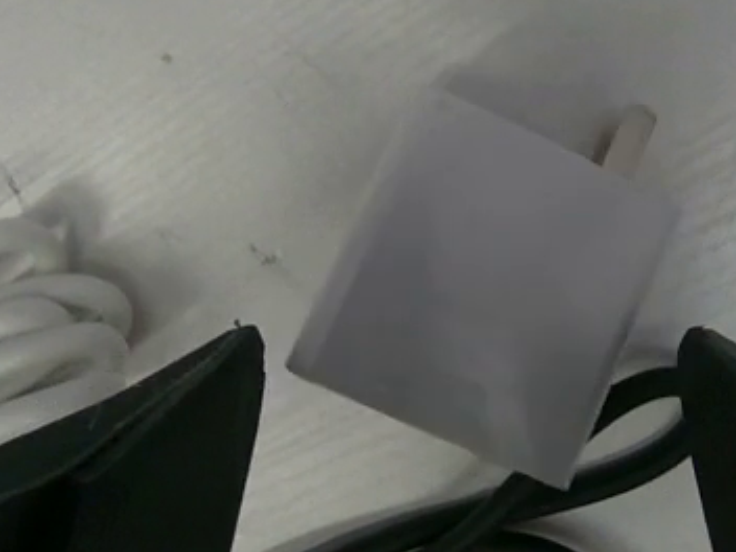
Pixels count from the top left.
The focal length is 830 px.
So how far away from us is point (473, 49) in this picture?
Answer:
The depth is 0.169 m.
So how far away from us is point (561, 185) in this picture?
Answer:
The depth is 0.159 m.
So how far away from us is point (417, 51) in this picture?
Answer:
The depth is 0.171 m.
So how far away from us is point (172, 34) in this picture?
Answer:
The depth is 0.179 m.
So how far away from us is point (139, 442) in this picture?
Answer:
The depth is 0.101 m.
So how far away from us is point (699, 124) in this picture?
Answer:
The depth is 0.165 m.
